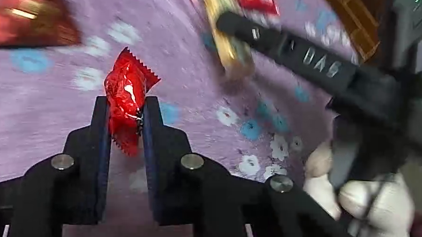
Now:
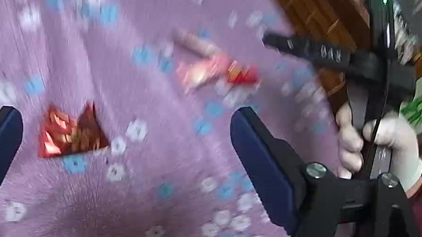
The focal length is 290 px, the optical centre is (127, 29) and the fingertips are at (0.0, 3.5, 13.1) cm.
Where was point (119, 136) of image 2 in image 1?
[98, 35]
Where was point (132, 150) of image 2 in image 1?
[115, 54]
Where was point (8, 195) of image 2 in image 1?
out of view
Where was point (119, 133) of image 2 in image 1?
[99, 31]
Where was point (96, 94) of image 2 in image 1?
out of view
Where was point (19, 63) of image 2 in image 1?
out of view
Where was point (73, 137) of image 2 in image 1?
[35, 15]
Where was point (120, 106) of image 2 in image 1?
[102, 4]
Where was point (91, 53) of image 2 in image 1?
out of view
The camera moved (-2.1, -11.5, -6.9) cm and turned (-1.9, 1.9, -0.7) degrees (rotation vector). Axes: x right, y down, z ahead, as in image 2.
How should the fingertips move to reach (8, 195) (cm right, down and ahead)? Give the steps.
In image 1: out of view, so can't triangulate
Estimated depth ≈ 20.7 cm
Right of the camera ≈ -10.4 cm
Down from the camera ≈ 14.5 cm
Offset = (right, down, depth) - fingertips = (-10.4, 14.5, 20.7) - (0.0, 3.5, 13.1) = (-10.4, 11.0, 7.6) cm
Between the fingers? no
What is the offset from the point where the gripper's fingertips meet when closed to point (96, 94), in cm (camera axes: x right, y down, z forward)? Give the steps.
In image 1: out of view, so can't triangulate
Estimated depth ≈ 30.7 cm
Right of the camera ≈ -3.3 cm
Down from the camera ≈ 7.1 cm
Offset = (right, down, depth) - fingertips = (-3.3, 7.1, 30.7) - (0.0, 3.5, 13.1) = (-3.3, 3.6, 17.6) cm
Between the fingers? no
